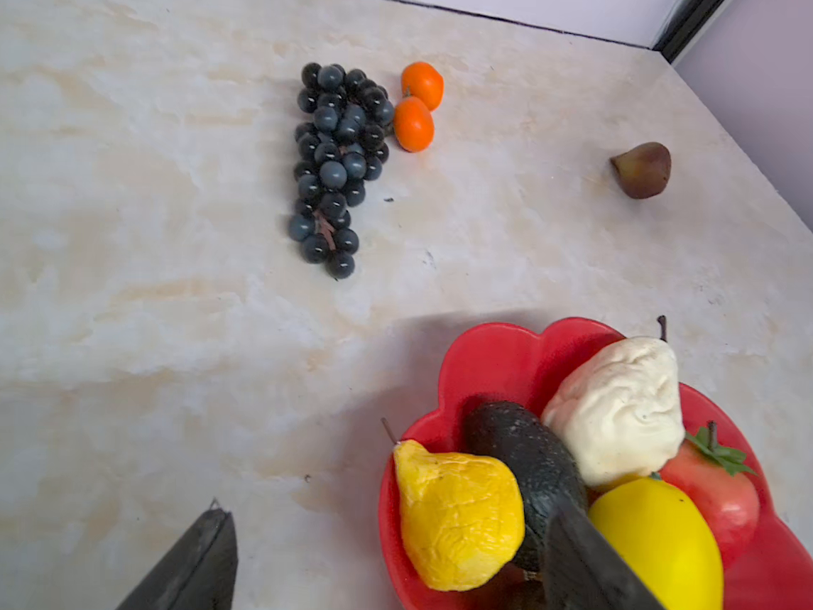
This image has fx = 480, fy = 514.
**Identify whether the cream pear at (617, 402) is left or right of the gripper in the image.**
right

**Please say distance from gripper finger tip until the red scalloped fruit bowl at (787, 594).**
about 0.309 m

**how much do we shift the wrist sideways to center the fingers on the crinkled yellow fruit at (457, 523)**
right: 0.030 m

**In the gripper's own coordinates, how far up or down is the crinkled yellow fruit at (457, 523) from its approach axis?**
down: 0.087 m

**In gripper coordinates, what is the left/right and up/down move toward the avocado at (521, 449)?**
right: 0.071 m, then down: 0.100 m

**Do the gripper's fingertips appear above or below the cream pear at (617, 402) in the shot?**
below

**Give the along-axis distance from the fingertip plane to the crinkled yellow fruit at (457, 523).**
about 0.067 m

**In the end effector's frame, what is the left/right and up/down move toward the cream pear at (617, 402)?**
right: 0.127 m, then down: 0.091 m

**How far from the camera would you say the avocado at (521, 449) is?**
about 0.244 m

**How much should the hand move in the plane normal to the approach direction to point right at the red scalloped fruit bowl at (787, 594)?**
right: 0.226 m, then down: 0.186 m

